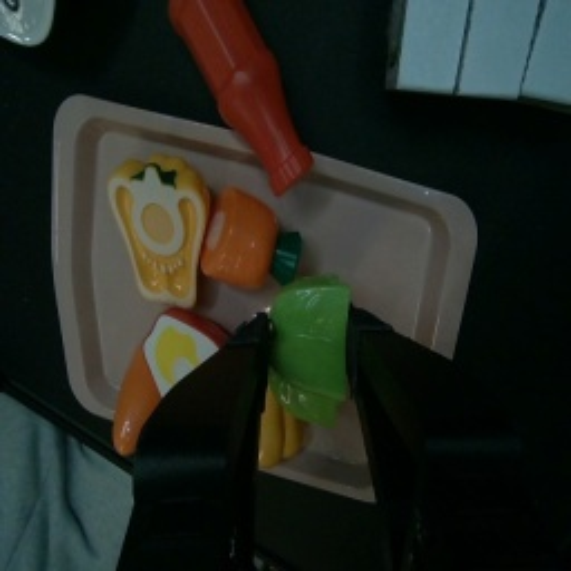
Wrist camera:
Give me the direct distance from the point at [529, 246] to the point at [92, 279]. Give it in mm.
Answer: 227
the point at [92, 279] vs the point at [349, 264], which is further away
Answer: point at [92, 279]
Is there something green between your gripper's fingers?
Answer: Yes, a green object is between the gripper's fingers.
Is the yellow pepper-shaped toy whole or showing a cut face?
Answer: Showing a cut face
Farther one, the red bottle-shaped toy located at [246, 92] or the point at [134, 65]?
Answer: point at [134, 65]
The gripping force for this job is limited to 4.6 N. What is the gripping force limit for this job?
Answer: The gripping force limit is 4.6 N.
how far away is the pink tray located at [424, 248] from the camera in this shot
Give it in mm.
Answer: 163
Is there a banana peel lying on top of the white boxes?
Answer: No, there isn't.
